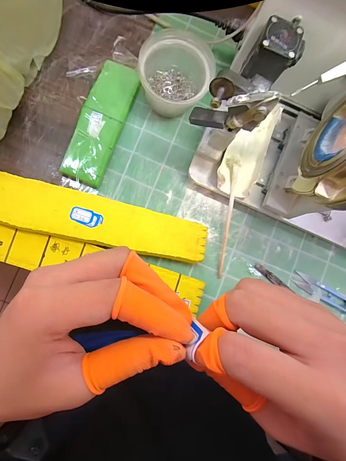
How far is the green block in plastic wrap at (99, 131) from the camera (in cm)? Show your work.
Edges: (123, 65), (77, 180)
Actual size ≈ 17.7 cm
Size in the image = √((123 − 77)² + (180 − 65)²) = 124 px
Focal length ≈ 240 px
Depth = focal length × actual size ÷ size in the image = 240 × 17.7 ÷ 124 = 34.3 cm
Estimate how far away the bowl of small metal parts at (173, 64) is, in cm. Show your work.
Edges: (173, 29), (173, 117)
Actual size ≈ 12.4 cm
Size in the image = 117 − 29 = 88 px
Depth = focal length × actual size ÷ size in the image = 240 × 12.4 ÷ 88 = 33.8 cm
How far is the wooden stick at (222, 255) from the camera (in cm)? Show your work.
Edges: (234, 162), (221, 277)
Actual size ≈ 16.2 cm
Size in the image = √((234 − 221)² + (277 − 162)²) = 116 px
Depth = focal length × actual size ÷ size in the image = 240 × 16.2 ÷ 116 = 33.5 cm
